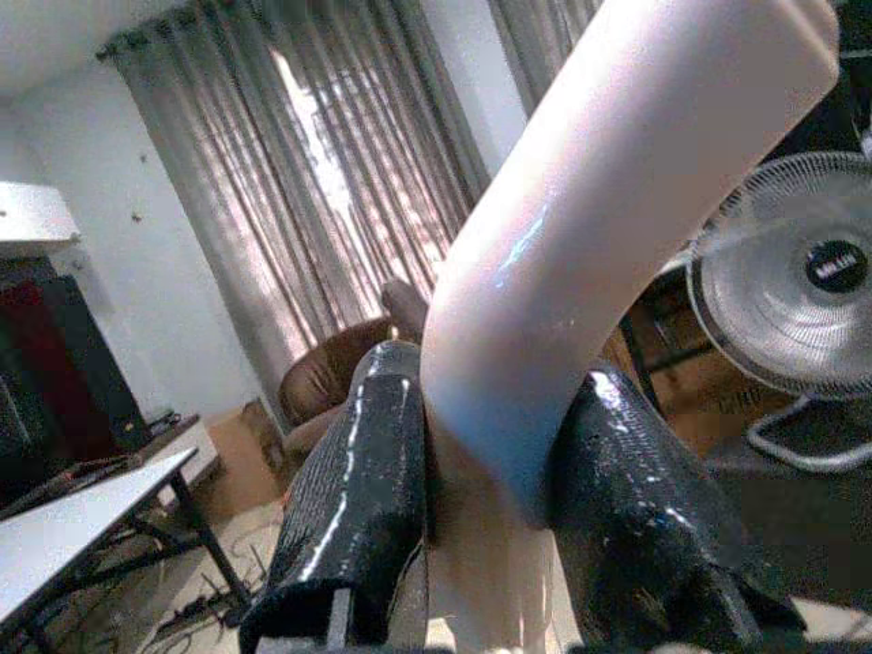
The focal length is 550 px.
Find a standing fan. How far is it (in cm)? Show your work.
Position in the image: (804, 293)
Endpoints: (779, 160), (779, 458)
Size in pixels = 458 − 160 = 298 px
True size ≈ 52.2 cm
Distance = focal length × true size ÷ size in pixels = 550 × 52.2 ÷ 298 = 96.3 cm
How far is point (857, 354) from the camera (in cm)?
91.2
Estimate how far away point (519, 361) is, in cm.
6.5
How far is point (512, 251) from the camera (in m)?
0.064
